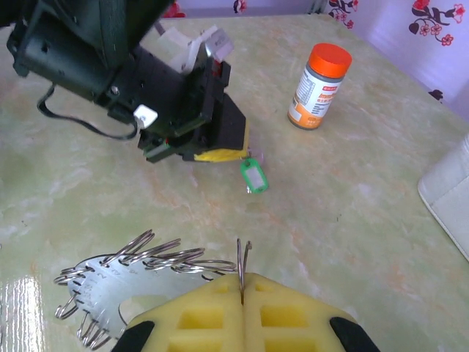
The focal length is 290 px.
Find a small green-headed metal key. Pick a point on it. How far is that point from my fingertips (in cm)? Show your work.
Where the fingertips would meet: at (241, 288), depth ≈ 9.3 cm
Small green-headed metal key: at (253, 177), depth ≈ 31.4 cm
Forward = object depth - fingertip depth = 31.4 - 9.3 = 22.1 cm
Right of the fingertips ≈ 1.7 cm
Down from the fingertips ≈ -3.6 cm
Distance = √(forward² + right² + down²) = √(22.1² + 1.7² + (-3.6)²) = 22.5 cm
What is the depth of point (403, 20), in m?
0.597
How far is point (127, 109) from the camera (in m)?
0.211
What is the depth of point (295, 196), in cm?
34.6
